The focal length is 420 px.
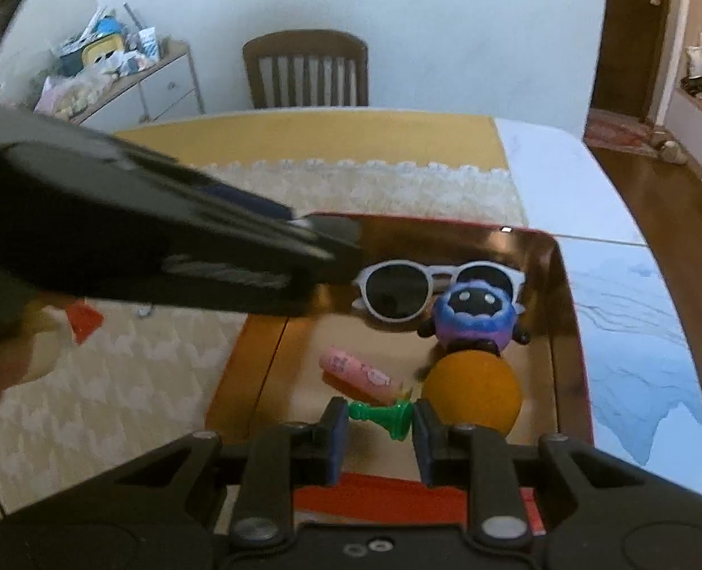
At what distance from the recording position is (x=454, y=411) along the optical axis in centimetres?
19.1

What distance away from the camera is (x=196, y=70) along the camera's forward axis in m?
1.21

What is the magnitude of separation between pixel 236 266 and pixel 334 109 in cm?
57.3

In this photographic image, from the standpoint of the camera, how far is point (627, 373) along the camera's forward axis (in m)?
0.25

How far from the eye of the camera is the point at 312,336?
0.961 ft

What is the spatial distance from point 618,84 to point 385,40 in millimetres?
2139

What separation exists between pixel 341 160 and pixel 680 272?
155.3 cm

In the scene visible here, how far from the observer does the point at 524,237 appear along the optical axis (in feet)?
0.88

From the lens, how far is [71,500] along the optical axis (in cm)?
5.4

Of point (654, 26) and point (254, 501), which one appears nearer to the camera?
point (254, 501)

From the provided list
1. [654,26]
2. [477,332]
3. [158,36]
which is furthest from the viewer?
[654,26]

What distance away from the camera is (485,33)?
1012mm

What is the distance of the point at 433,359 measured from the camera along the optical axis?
0.892 ft

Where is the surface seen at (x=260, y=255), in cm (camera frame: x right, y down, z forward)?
(-2.1, -0.7, 9.5)

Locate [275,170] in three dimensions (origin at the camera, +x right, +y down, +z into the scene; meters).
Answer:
(-0.089, -0.134, 0.474)

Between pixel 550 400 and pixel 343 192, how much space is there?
0.29 m

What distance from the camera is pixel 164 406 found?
0.26 metres

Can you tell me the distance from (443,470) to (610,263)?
0.33 meters

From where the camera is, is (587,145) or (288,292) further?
(587,145)

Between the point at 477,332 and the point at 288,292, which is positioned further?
the point at 477,332

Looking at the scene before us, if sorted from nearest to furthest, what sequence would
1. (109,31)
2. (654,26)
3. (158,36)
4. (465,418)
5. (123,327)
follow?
1. (465,418)
2. (123,327)
3. (109,31)
4. (158,36)
5. (654,26)

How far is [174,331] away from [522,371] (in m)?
0.26

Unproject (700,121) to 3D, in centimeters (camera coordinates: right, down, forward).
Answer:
(207.1, -104.6, 173.9)
